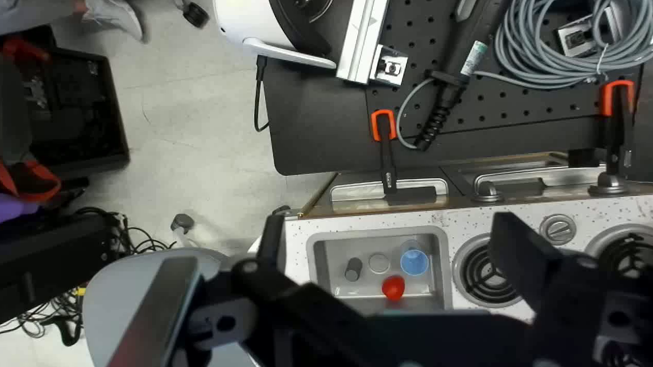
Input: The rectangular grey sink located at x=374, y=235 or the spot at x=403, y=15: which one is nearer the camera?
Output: The spot at x=403, y=15 is closest.
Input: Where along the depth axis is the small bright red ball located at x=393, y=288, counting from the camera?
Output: Looks like 74.3 centimeters.
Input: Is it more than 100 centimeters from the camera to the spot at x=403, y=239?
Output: nope
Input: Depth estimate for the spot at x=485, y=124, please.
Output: Around 48.2 centimeters.
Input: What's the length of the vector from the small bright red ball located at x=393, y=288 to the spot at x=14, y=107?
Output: Roughly 104.9 centimeters in a straight line.
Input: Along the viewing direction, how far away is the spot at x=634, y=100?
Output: I'd say 44.4 centimeters.
